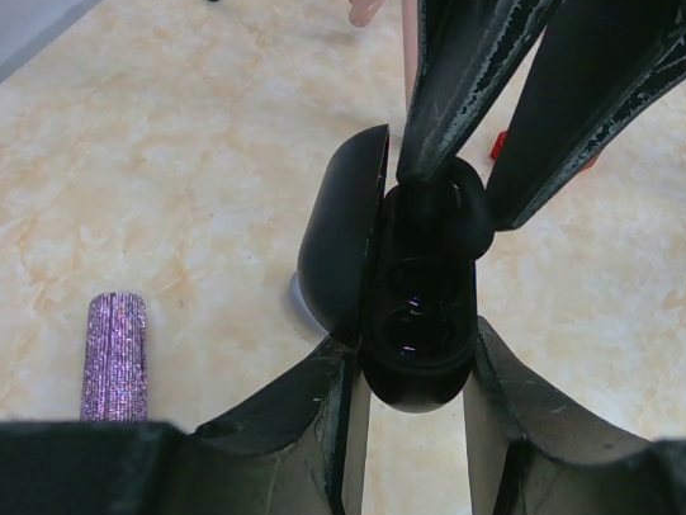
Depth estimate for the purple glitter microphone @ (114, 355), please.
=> The purple glitter microphone @ (114, 355) sits about 382 millimeters away.
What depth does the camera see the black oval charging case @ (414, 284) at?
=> It's 115 millimeters away.
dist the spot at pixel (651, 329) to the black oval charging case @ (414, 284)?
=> Estimated: 434 millimeters.
